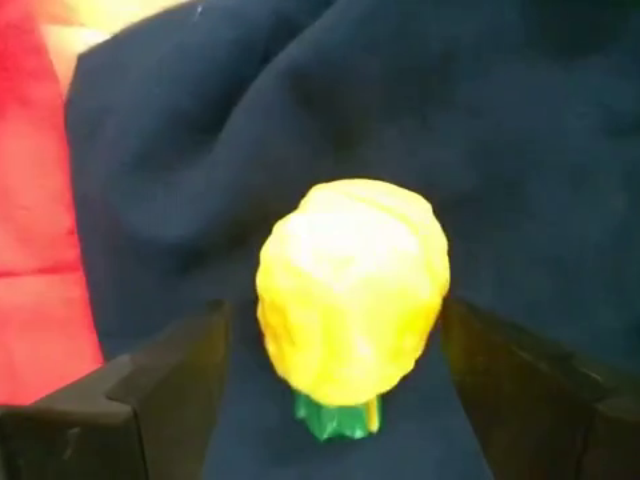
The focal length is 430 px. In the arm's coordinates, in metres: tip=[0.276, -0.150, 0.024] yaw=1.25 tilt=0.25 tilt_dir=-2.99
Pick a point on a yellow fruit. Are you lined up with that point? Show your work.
Yellow fruit: at (351, 288)
Going straight down, the gripper lands at: (341, 314)
Gap right in the picture: about 0.002 m
Gap up in the picture: about 0.009 m
Picture right, in the arm's axes = (cos(yaw), sin(yaw)) = (cos(1.25), sin(1.25)) = (0.315, 0.949)
Picture up, in the arm's axes = (-sin(yaw), cos(yaw)) = (-0.949, 0.315)
Move = gap right * picture right + gap up * picture up = 0.002 * (0.315, 0.949) + 0.009 * (-0.949, 0.315) = (-0.008, 0.005) m
Target = tip + move = (0.276, -0.150) + (-0.008, 0.005) = (0.268, -0.145) m
Distance to move = sqrt((-0.008)^2 + 0.005^2) = 0.009 m
Lined up (within 0.02 m)? 0.009 < 0.02, so yes
